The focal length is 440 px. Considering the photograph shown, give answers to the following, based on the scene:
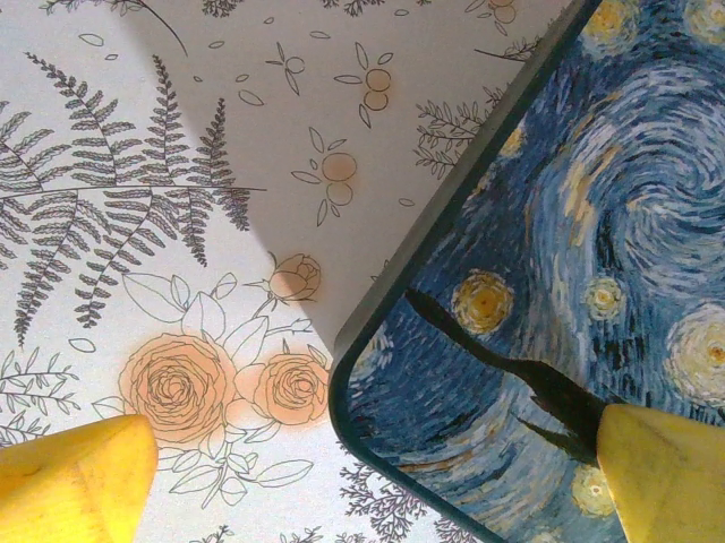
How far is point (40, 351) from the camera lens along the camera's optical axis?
0.153 m

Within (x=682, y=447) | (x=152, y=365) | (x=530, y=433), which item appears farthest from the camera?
(x=152, y=365)

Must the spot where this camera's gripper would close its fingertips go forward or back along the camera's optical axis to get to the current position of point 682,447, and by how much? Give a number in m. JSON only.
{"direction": "back", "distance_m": 0.023}

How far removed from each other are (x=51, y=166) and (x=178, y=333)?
0.245ft

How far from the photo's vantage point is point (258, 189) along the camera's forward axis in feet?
0.532

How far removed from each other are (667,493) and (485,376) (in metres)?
0.042

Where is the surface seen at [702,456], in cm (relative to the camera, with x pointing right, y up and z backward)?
(5.3, -2.9, -6.8)

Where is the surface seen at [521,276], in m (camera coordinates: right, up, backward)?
(0.038, -0.001, -0.109)

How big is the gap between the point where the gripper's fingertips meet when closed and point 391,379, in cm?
1.8

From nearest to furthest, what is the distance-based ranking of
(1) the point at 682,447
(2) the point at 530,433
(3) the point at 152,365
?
(1) the point at 682,447 < (2) the point at 530,433 < (3) the point at 152,365

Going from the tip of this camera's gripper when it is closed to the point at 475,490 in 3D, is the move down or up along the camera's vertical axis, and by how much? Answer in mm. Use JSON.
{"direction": "down", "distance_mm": 19}

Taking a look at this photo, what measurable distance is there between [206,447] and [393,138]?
13.3 cm

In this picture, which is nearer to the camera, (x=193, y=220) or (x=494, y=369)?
(x=494, y=369)

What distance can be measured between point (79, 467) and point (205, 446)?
3.57 inches

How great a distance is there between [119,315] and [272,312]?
0.177ft

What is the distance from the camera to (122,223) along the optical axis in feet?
0.516

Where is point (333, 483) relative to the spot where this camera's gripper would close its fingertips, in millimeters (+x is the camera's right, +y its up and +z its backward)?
(-14, -43, -67)

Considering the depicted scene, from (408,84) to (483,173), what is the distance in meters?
0.076

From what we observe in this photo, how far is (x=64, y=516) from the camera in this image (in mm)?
68

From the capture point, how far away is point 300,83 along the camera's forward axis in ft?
0.542

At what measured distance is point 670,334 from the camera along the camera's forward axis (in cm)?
10.7

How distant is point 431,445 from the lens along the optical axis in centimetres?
10.8

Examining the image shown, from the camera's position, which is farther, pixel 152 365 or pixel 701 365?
pixel 152 365

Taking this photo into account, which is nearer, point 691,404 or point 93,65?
point 691,404

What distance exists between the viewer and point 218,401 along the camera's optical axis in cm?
15.8

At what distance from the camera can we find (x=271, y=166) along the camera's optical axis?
0.535 feet

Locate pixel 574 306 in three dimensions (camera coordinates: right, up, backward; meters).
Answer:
(0.051, -0.008, -0.107)
